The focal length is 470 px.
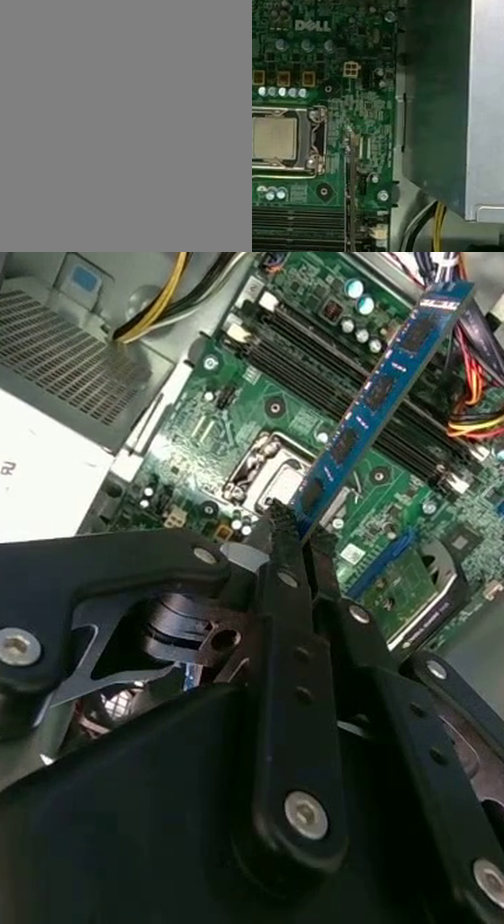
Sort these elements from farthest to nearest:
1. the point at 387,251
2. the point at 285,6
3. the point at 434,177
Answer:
the point at 387,251
the point at 285,6
the point at 434,177

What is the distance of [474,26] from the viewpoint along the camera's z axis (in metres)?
0.208

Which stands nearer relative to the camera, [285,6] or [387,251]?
[285,6]

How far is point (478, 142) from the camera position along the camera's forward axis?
0.209m

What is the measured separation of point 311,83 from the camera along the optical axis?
1.092ft

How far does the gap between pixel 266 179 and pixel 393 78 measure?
0.119 meters

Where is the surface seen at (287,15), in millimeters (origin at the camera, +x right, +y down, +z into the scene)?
(-66, -81, 332)

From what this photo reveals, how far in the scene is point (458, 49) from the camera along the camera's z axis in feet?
0.737

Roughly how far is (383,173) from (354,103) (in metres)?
0.056

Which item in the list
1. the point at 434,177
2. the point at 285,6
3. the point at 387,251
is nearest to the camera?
the point at 434,177

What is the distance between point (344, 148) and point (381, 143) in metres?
0.028

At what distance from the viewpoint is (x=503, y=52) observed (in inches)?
8.26

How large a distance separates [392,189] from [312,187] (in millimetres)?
60

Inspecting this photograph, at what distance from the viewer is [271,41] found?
333mm

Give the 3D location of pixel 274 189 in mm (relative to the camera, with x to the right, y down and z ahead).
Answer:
(-75, 46, 336)

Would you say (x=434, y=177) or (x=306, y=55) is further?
(x=306, y=55)

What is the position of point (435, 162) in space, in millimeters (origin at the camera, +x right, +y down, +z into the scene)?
(31, 20, 262)

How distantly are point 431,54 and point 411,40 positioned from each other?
0.060 metres

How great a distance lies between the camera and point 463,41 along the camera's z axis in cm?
21.7

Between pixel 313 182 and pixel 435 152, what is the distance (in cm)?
11.3

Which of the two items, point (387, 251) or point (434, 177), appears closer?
point (434, 177)

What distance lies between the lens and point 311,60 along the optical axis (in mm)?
337

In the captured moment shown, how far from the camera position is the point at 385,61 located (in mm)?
346
